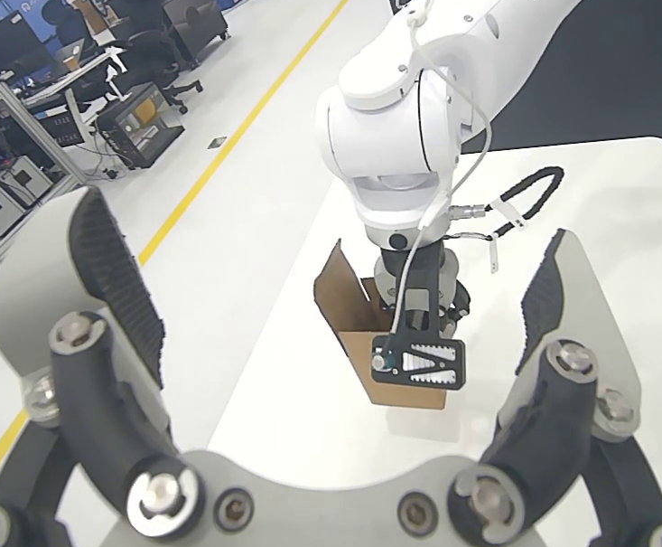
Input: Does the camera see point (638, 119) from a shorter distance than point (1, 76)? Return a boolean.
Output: True
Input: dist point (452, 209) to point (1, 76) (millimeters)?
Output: Somewhere around 3408 mm.
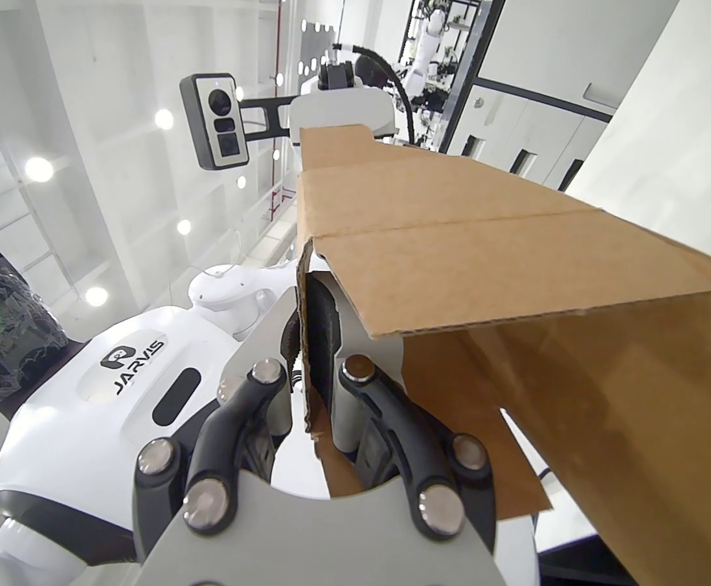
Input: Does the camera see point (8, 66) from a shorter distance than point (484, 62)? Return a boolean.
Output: False
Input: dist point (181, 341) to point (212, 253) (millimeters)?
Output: Somewhere around 6297 mm.
